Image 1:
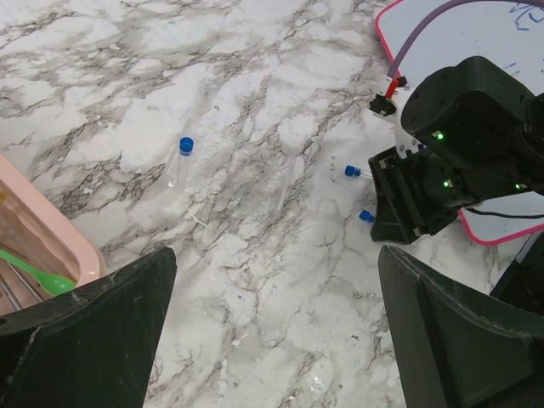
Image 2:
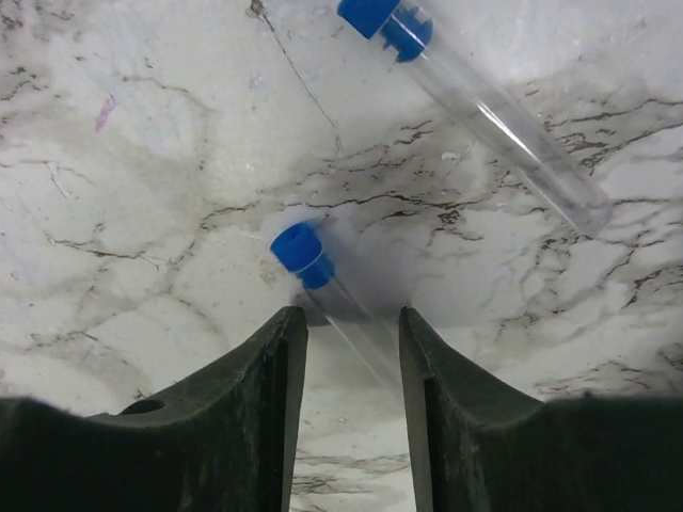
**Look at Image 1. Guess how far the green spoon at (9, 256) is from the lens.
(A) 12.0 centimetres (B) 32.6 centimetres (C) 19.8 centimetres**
B

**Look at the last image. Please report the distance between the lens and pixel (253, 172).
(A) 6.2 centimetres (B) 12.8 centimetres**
B

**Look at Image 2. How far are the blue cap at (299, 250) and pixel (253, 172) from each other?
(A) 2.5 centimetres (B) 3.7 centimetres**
A

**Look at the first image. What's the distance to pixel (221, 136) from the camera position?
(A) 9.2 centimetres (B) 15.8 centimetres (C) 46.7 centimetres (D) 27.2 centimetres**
C

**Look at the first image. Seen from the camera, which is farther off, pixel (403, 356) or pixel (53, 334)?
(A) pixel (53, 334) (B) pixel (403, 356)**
B

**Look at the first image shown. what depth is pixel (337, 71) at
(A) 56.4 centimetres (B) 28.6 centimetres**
A

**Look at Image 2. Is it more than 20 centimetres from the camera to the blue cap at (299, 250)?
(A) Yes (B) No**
B

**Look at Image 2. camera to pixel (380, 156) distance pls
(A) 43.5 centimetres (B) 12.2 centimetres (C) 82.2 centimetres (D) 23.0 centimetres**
B

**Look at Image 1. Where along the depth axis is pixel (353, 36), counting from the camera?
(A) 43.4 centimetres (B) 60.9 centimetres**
B

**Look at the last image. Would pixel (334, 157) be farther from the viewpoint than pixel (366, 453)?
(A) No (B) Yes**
A

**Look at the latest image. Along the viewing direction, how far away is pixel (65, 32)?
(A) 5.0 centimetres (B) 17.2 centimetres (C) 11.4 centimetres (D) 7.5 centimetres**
C

